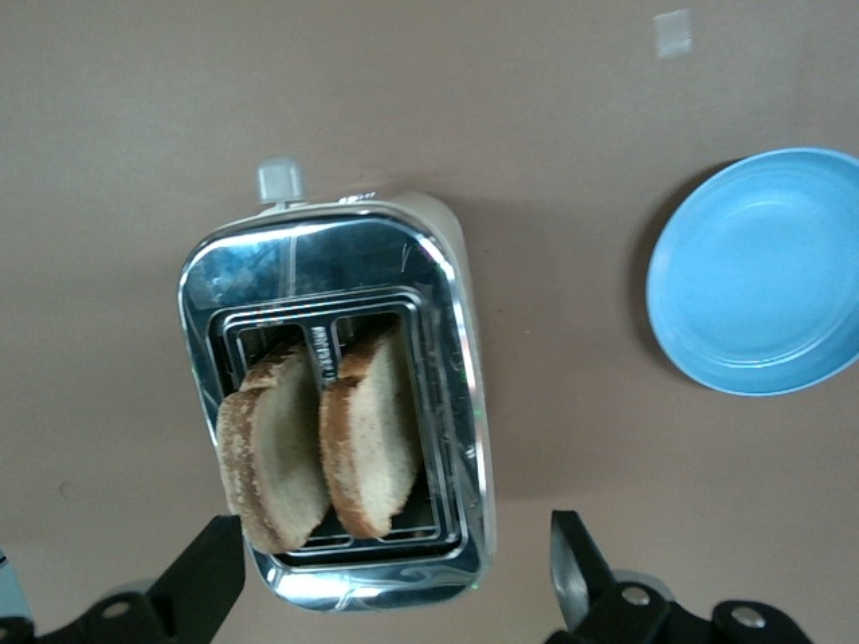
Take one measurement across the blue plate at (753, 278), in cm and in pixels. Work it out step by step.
Real size: about 19.5 cm
Edges: (752, 157), (752, 395)
Apparent size = 395 - 157 = 238 px
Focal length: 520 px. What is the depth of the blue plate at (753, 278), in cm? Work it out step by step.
Depth = focal length * real size / apparent size = 520 * 19.5 / 238 = 42.6 cm
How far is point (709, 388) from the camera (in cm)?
45.9
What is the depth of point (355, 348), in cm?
28.2
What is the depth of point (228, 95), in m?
0.410
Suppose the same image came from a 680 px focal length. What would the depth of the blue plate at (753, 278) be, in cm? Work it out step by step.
Depth = focal length * real size / apparent size = 680 * 19.5 / 238 = 55.7 cm
